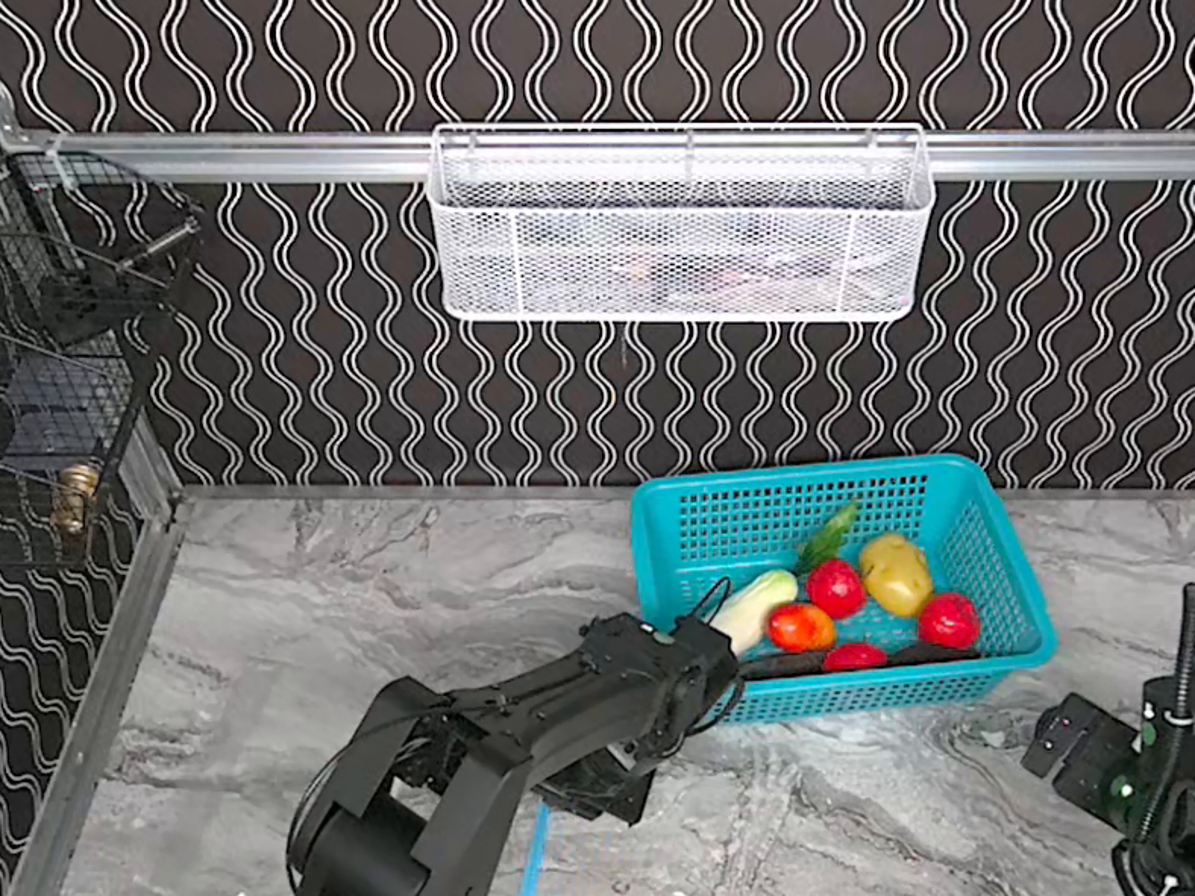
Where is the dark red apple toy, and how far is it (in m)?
(837, 590), 1.083 m
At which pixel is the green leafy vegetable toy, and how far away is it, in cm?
(824, 546), 111.6 cm
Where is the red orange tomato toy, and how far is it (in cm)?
(795, 626), 104.9 cm
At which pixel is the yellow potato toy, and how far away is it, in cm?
(893, 573), 110.3 cm
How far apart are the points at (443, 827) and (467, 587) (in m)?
0.59
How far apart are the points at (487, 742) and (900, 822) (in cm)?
51.1
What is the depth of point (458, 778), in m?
0.58
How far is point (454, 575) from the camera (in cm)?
116.4
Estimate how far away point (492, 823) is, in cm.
57.8
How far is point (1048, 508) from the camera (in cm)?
122.6
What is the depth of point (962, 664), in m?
0.97
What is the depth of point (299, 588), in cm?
115.0
